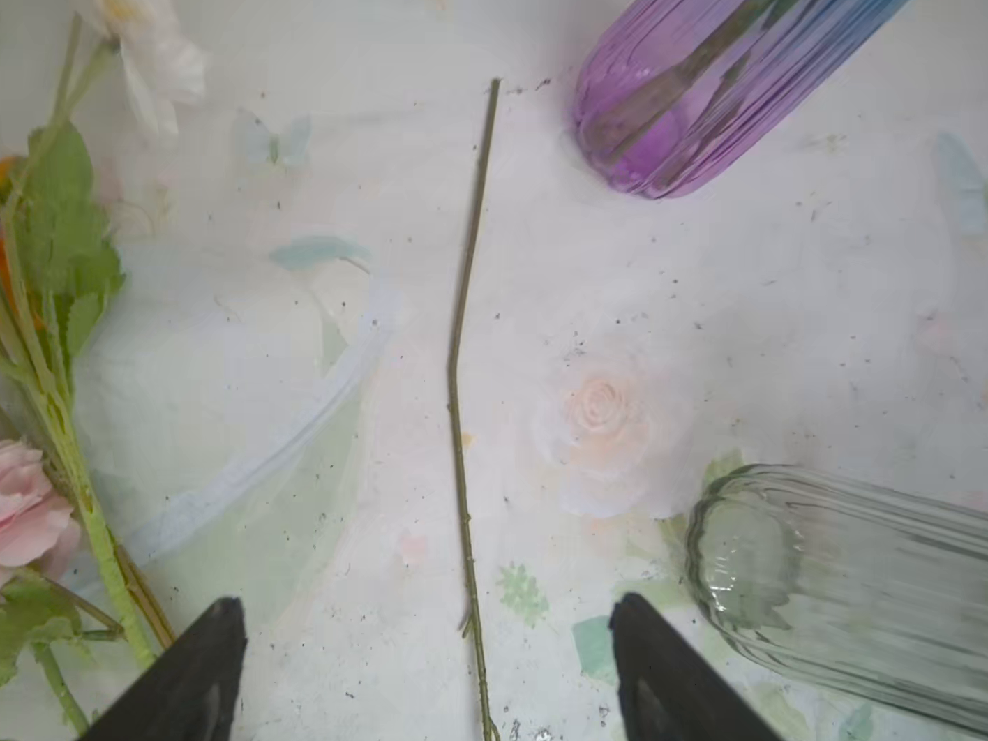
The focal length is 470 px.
> Suppose the image is mirrored so that its top and bottom trade places. Is the purple vase located at (x=737, y=31) then on the left or right side?
Right.
> Would tapping the purple vase located at (x=737, y=31) from the left move it closer to the middle of the image?
No.
